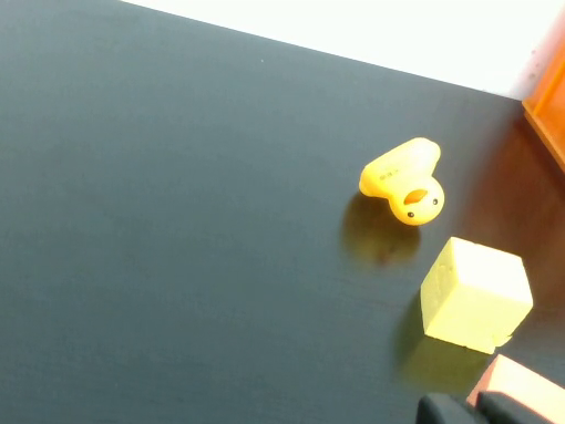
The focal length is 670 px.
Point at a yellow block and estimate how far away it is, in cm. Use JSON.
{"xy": [474, 292], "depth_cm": 30.8}
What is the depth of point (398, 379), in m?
0.30
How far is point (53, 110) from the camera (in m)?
0.41
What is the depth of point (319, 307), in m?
0.33
